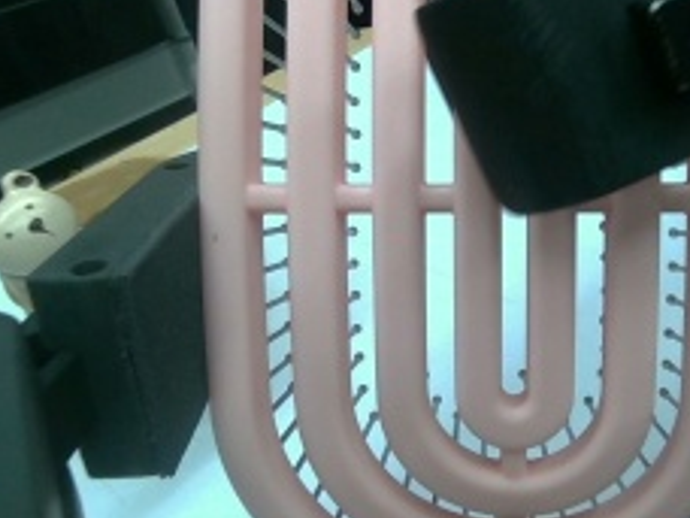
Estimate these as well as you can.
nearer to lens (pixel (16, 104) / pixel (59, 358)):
Pixel (59, 358).
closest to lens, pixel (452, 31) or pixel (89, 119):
Pixel (452, 31).
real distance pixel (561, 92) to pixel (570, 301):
25 mm.
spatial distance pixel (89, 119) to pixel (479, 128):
1854 mm.
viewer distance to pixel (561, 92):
55 mm.
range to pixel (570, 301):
69 mm.
